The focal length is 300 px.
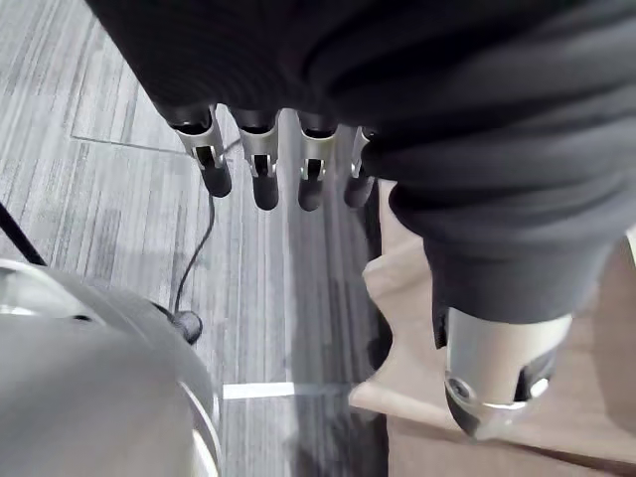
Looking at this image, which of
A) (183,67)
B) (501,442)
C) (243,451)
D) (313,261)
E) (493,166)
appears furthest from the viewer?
(313,261)

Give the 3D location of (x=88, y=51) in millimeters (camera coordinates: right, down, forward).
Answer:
(-496, -413, 629)

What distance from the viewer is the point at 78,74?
23.77 inches

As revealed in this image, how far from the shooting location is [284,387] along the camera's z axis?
1.743ft

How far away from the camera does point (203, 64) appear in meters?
0.070

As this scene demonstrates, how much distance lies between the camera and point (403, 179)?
0.206ft

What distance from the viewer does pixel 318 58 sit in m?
0.056

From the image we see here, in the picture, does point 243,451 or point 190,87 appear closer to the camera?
point 190,87

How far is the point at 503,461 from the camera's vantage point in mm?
222

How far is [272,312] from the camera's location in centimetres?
56.7

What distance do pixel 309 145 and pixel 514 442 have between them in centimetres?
24.3

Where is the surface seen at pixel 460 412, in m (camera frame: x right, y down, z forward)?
(0.039, 0.047, 0.086)

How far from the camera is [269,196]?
181mm

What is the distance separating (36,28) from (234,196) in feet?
1.761

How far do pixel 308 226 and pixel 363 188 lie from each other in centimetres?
51.3

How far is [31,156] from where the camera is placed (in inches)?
20.54

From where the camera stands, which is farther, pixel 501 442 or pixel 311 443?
pixel 311 443

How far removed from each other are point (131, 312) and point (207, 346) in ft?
1.250

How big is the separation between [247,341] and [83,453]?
0.449 metres

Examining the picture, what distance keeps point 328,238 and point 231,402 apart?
36.0cm

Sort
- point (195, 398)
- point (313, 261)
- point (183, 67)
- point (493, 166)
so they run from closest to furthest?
point (493, 166) < point (183, 67) < point (195, 398) < point (313, 261)

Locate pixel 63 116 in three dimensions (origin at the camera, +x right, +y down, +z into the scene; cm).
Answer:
(-49.2, -24.6, 56.4)

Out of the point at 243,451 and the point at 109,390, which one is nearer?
the point at 109,390
